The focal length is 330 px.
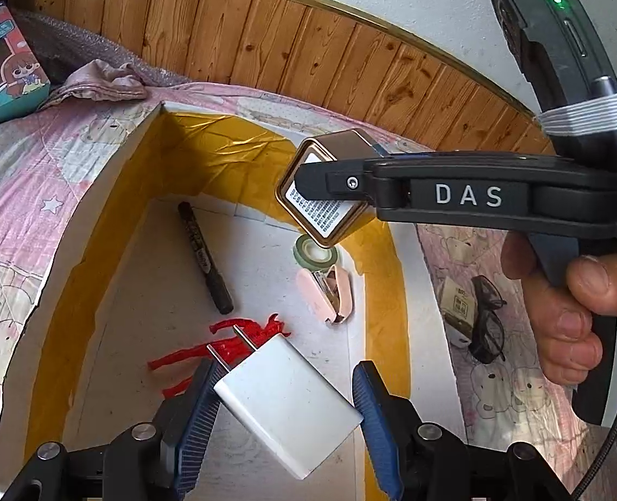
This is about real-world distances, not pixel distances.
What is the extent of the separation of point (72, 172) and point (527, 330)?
0.679 m

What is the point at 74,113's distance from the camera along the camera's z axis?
387 mm

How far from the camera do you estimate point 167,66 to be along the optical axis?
20.72 inches

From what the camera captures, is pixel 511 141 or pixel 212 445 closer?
pixel 212 445

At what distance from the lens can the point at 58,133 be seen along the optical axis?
0.359 meters

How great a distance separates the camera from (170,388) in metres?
0.216

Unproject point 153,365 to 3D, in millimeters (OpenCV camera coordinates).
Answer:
(-115, 84, 219)

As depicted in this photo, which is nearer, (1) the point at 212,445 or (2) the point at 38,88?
(1) the point at 212,445

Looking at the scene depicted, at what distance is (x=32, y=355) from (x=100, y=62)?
1.824 ft

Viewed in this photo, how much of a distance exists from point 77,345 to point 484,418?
39.2cm

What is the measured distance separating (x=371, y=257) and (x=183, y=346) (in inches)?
7.37

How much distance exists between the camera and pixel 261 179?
1.091 ft

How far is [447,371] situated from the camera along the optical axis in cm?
17.1

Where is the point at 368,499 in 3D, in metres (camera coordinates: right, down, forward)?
(0.050, 0.188, 0.201)

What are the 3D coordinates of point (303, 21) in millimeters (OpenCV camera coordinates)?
(-1, -407, 490)

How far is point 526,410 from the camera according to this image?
327 millimetres

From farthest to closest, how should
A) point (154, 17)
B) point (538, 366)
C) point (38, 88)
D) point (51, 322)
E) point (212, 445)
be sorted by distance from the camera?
point (154, 17), point (538, 366), point (38, 88), point (212, 445), point (51, 322)

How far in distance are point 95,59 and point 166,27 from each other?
0.143 meters

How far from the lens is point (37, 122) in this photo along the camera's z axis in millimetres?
331

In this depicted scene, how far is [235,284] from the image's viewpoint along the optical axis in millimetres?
306

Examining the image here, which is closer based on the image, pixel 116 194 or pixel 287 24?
pixel 116 194

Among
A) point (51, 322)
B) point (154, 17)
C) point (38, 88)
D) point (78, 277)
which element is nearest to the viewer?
point (51, 322)

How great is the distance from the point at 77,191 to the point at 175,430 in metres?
0.351
